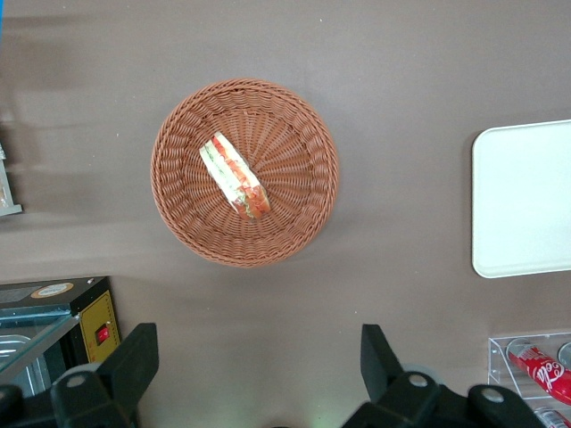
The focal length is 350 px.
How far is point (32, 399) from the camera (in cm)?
10.5
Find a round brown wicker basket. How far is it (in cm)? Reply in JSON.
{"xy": [293, 222], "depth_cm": 59.0}
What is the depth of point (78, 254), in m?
0.623
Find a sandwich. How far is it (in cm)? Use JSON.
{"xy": [234, 175], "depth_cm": 48.1}
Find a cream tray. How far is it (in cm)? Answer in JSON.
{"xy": [526, 201], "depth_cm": 60.1}
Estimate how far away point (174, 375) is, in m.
0.671
